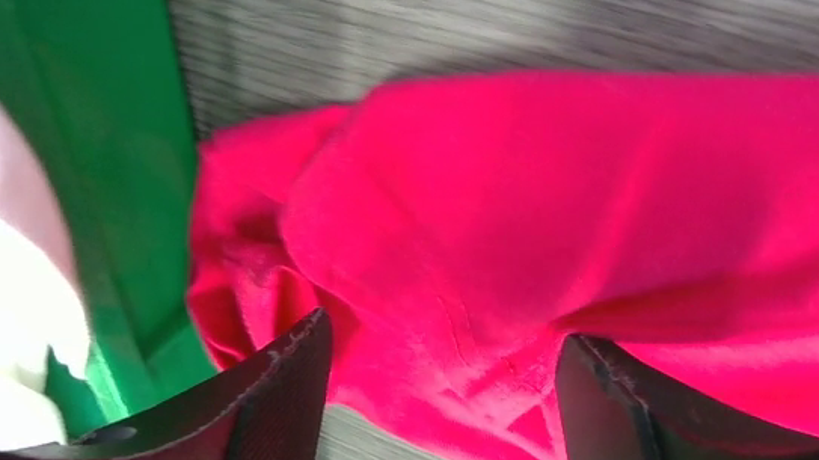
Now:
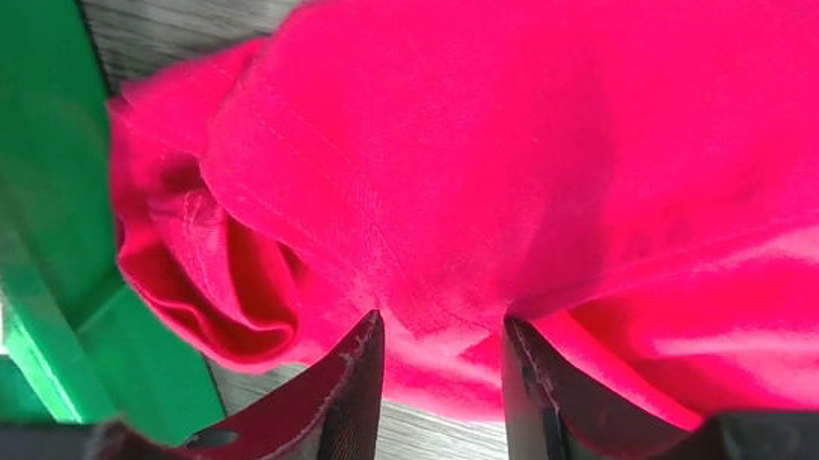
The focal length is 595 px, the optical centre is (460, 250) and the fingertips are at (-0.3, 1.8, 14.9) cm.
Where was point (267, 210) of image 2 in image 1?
[334, 269]
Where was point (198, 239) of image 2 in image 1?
[259, 288]
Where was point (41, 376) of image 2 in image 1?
[110, 400]
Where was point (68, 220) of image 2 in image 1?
[150, 262]
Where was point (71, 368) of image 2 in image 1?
[138, 396]
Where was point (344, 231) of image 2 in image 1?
[403, 293]
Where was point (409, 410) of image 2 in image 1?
out of view
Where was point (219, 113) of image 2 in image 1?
[294, 178]
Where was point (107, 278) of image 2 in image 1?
[177, 315]
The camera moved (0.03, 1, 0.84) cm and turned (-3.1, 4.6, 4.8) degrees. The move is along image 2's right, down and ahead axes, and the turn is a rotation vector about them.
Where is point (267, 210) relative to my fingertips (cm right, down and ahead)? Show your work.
In image 1: (334, 269)
Lens distortion: small
Without the rotation = (334, 269) rotated by (3.1, -4.6, -4.8) degrees = (284, 250)
Shift in y = 250 - 210 = 40 px
Pixels from centre = 250 - 250 = 0 px
Depth = (focal length * move down - pixels from centre * move ahead) / shift = (595 * 1 - 0 * 0.84) / 40 = (595 - 0) / 40 = 595 / 40 = 14.9 cm
Right of the camera = (x - centre x) * depth / focal length = (267 - 460) * 14.9 / 595 = -4.8 cm
Down from the camera = (y - centre y) * depth / focal length = (210 - 250) * 14.9 / 595 = -1.0 cm
From the fingertips = (right, down, depth) - fingertips = (-4.8, -1.0, 14.9) - (-0.3, 1.8, 14.9) = (-4.5, -2.8, 0.0) cm
Between the fingers? no
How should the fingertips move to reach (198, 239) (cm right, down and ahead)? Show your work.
In image 1: (259, 288)
Lens distortion: small
Without the rotation = (259, 288) rotated by (3.1, -4.6, -4.8) degrees = (208, 276)
Shift in y = 276 - 239 = 37 px
Pixels from centre = 276 - 250 = 26 px
Depth = (focal length * move down - pixels from centre * move ahead) / shift = (595 * 1 - 26 * 0.84) / 37 = (595 - 21.84) / 37 = 573.16 / 37 = 15.5 cm
Right of the camera = (x - centre x) * depth / focal length = (198 - 460) * 15.5 / 595 = -6.8 cm
Down from the camera = (y - centre y) * depth / focal length = (239 - 250) * 15.5 / 595 = -0.3 cm
From the fingertips = (right, down, depth) - fingertips = (-6.8, -0.3, 15.5) - (-0.3, 1.8, 14.9) = (-6.5, -2.1, 0.6) cm
Between the fingers? no
